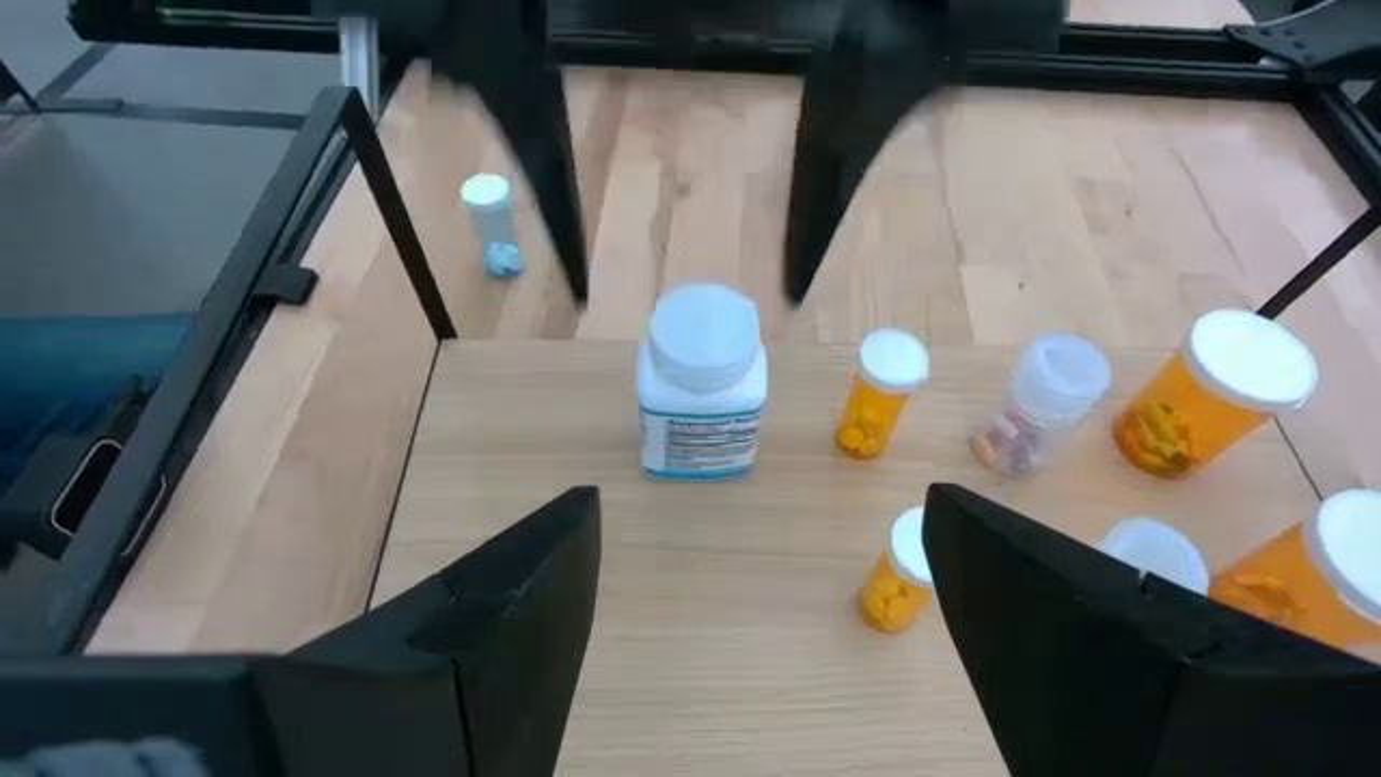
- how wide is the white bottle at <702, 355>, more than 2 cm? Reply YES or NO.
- YES
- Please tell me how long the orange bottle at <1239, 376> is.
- 7.5 cm
